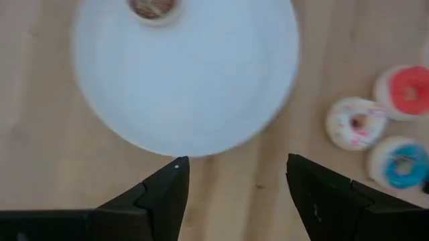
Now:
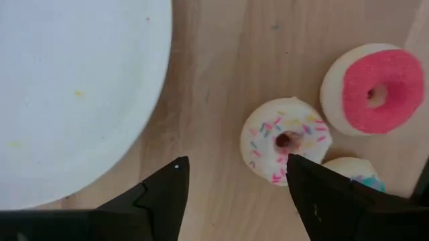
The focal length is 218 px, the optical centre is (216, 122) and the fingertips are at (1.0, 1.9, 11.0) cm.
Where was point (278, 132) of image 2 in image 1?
[353, 112]
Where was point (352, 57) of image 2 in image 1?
[389, 71]
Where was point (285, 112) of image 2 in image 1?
[355, 101]
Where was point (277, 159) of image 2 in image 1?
[353, 130]
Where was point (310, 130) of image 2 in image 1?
[372, 111]
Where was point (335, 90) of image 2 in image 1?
[382, 90]
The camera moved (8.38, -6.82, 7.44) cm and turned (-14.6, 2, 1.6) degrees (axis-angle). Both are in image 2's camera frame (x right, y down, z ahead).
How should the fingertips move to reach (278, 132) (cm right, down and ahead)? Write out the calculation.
Match in image 1: (353, 112)
Lens distortion: small
With the camera's turn undone = (353, 112) rotated by (14.6, -2, -1.6) degrees = (348, 51)
Parallax in y = 51 - 132 = -81 px
Pixels from centre = 51 - 122 = -71 px
Depth = (focal length · move down - pixels from centre · move ahead) / parallax = (218 · (-6.82) - (-71) · 7.44) / (-81) = (-1486.76 - (-528.24)) / (-81) = -958.52 / (-81) = 11.8 cm
Right of the camera = (x - centre x) · depth / focal length = (278 - 216) · 11.8 / 218 = 3.4 cm
Down from the camera = (y - centre y) · depth / focal length = (132 - 122) · 11.8 / 218 = 0.5 cm
From the fingertips = (right, down, depth) - fingertips = (3.4, 0.5, 11.8) - (1.0, 1.9, 11.0) = (2.4, -1.4, 0.8) cm
If I closed now, would that point be between the fingertips? maybe
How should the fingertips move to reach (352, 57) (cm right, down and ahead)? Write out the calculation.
Match in image 1: (389, 71)
Lens distortion: small
With the camera's turn undone = (389, 71) rotated by (14.6, -2, -1.6) degrees = (391, 4)
Parallax in y = 4 - 57 = -53 px
Pixels from centre = 4 - 122 = -118 px
Depth = (focal length · move down - pixels from centre · move ahead) / parallax = (218 · (-6.82) - (-118) · 7.44) / (-53) = (-1486.76 - (-877.92)) / (-53) = -608.84 / (-53) = 11.5 cm
Right of the camera = (x - centre x) · depth / focal length = (352 - 216) · 11.5 / 218 = 7.2 cm
Down from the camera = (y - centre y) · depth / focal length = (57 - 122) · 11.5 / 218 = -3.4 cm
From the fingertips = (right, down, depth) - fingertips = (7.2, -3.4, 11.5) - (1.0, 1.9, 11.0) = (6.2, -5.3, 0.5) cm
If I closed now, would that point be between the fingertips? no
